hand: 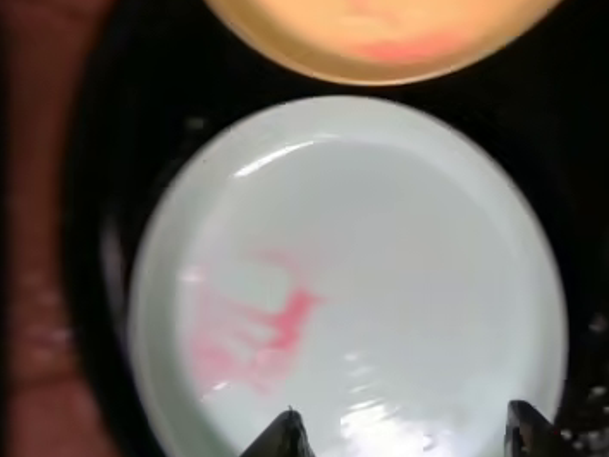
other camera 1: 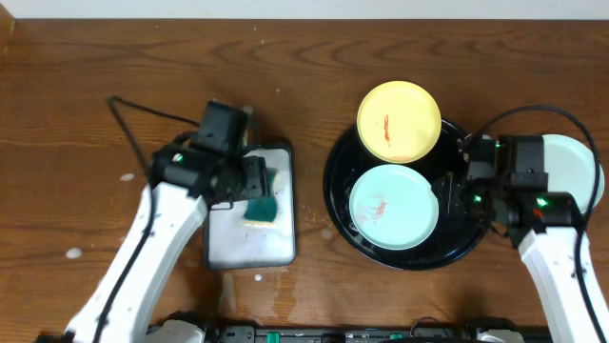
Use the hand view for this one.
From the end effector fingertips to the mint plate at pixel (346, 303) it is 6in.
